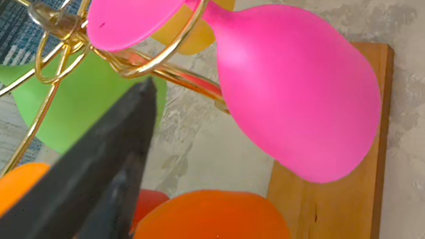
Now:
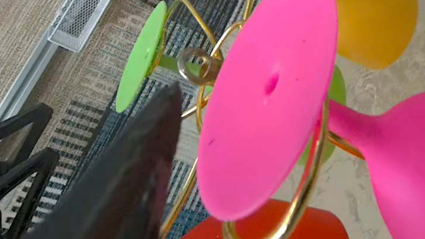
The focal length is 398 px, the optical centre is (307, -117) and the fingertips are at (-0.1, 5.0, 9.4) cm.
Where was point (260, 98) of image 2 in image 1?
out of view
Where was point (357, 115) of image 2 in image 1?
[217, 7]
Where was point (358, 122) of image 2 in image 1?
[218, 12]
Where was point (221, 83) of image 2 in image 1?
out of view
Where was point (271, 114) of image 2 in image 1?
out of view
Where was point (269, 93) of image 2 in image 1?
out of view
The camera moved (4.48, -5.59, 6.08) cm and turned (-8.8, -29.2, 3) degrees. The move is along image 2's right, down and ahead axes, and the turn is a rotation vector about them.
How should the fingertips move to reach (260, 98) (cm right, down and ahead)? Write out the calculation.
Same point in image 1: out of view, so can't triangulate
Depth ≈ 13.9 cm
Right of the camera ≈ -1.7 cm
Down from the camera ≈ 7.0 cm
From the fingertips = (right, down, depth) - fingertips = (-1.7, 7.0, 13.9) - (-0.1, 5.0, 9.4) = (-1.6, 2.0, 4.5) cm
Between the fingers? no
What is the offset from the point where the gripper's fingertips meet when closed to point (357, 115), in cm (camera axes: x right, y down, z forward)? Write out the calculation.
Same point in image 1: (217, 7)
Lens distortion: small
With the camera's turn undone = (217, 7) rotated by (8.8, 29.2, -3) degrees = (429, -58)
Shift in y = -58 - 115 = -173 px
Pixels from centre = -58 - (-117) = 59 px
Depth = (focal length · move down - pixels from centre · move ahead) / shift = (398 · (-5.59) - 59 · 6.08) / (-173) = (-2224.82 - 358.72) / (-173) = -2583.54 / (-173) = 14.9 cm
Right of the camera ≈ 1.9 cm
Down from the camera ≈ 8.1 cm
From the fingertips = (right, down, depth) - fingertips = (1.9, 8.1, 14.9) - (-0.1, 5.0, 9.4) = (2.0, 3.1, 5.5) cm
Between the fingers? no
